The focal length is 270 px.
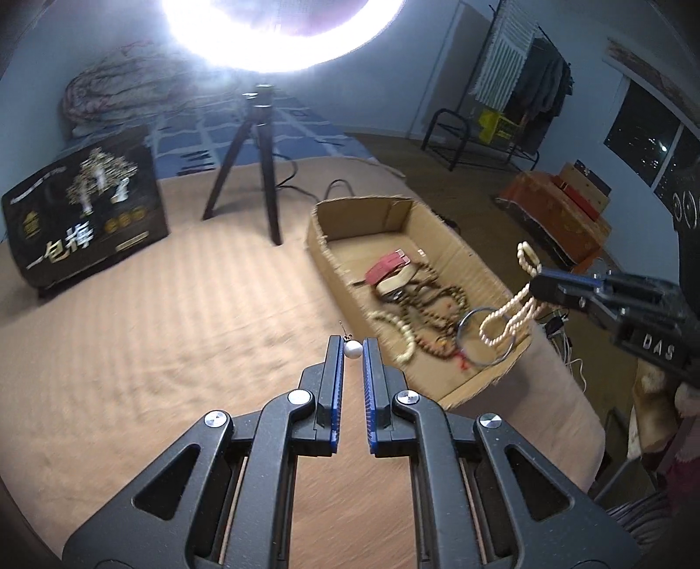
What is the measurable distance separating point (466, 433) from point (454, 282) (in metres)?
0.30

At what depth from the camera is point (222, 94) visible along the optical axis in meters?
0.75

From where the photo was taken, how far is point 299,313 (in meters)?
0.28

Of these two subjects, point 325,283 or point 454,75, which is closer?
point 325,283

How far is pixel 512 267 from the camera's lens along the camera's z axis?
1069mm

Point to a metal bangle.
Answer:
[484,337]

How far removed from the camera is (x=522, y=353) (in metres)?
0.23

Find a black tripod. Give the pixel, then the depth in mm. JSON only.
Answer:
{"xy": [268, 168], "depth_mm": 300}

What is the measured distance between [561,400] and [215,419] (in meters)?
0.42

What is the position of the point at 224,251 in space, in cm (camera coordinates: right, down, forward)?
(-15.7, -3.1, 31.0)

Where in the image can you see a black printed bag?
[88, 210]

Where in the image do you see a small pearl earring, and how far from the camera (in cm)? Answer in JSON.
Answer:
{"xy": [352, 349], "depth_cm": 11.8}

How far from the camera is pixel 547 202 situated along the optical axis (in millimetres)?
1209

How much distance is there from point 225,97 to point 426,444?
112.2cm

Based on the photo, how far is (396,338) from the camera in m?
0.28

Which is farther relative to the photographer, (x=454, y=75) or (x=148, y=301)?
(x=454, y=75)

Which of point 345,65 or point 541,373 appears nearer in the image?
point 541,373

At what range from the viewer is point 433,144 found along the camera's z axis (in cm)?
199.6

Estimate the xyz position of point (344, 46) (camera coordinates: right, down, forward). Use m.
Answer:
(-0.007, -0.253, 0.218)

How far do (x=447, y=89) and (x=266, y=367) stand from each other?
2.36m

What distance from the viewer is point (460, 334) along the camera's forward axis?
29.9 centimetres

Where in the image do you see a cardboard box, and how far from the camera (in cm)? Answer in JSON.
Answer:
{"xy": [451, 239], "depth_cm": 34.0}
